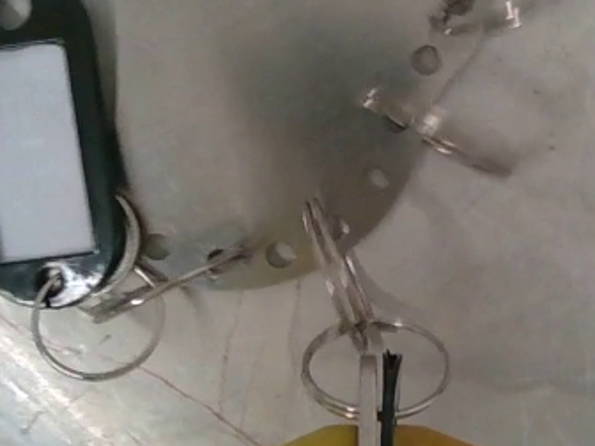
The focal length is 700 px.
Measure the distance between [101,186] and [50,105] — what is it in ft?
0.049

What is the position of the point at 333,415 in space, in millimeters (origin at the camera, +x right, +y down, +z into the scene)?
(6, 31, 114)

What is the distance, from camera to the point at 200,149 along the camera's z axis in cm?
10.7

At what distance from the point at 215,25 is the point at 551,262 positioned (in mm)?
64

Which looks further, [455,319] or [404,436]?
[455,319]

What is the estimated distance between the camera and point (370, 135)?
0.106 metres

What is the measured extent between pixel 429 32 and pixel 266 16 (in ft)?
0.080

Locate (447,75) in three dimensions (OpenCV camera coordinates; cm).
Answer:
(2.3, -2.3, 10.4)

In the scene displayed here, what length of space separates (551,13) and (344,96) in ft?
0.111

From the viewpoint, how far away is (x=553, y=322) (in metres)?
0.110

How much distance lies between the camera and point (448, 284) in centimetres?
10.9

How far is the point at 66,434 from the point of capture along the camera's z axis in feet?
0.381

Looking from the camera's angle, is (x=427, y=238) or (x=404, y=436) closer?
(x=404, y=436)

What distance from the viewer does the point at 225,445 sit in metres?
0.116

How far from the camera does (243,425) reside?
115mm

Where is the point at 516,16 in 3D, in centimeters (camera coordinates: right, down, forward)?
(3.3, -3.1, 10.2)

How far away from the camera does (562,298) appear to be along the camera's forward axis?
0.358 feet

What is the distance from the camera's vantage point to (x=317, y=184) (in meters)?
0.108

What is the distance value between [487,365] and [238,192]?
4.9 cm

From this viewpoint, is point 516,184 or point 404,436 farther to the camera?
point 516,184
